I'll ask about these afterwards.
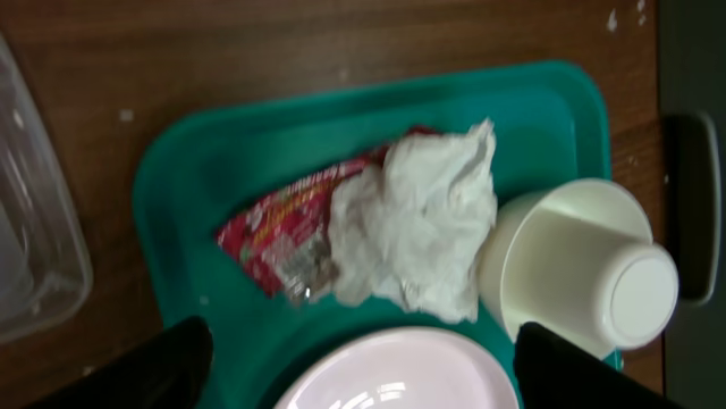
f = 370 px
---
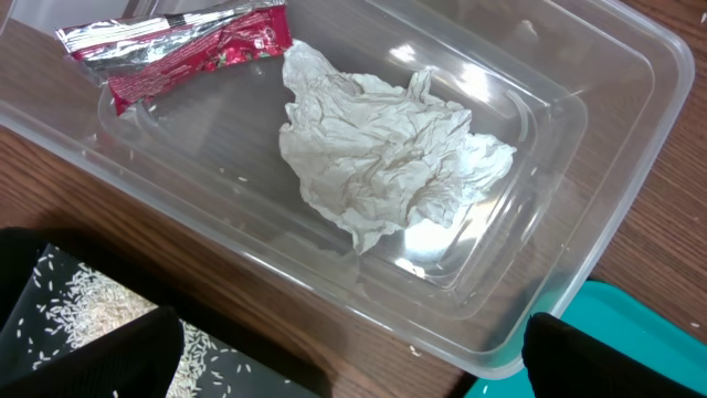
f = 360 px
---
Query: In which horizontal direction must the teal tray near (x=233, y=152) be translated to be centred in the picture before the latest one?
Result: right
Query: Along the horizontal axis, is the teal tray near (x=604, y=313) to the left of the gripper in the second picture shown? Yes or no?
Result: no
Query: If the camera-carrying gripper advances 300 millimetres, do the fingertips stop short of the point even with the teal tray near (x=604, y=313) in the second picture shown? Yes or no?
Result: no
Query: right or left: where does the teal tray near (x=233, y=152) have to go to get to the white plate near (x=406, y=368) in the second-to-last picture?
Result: right
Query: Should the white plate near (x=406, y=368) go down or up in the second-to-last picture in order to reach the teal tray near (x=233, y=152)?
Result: up
